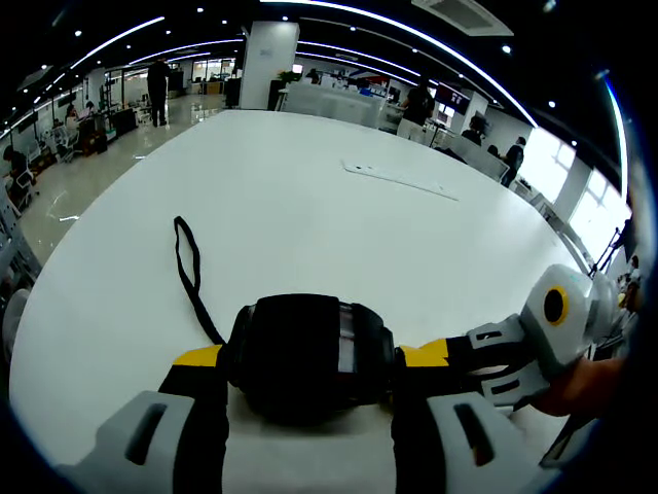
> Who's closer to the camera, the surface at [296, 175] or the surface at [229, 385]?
The surface at [229, 385]
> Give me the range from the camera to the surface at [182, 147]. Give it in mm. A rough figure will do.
386 mm
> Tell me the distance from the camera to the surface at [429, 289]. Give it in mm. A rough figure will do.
220 mm
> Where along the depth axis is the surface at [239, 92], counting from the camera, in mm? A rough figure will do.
3702 mm
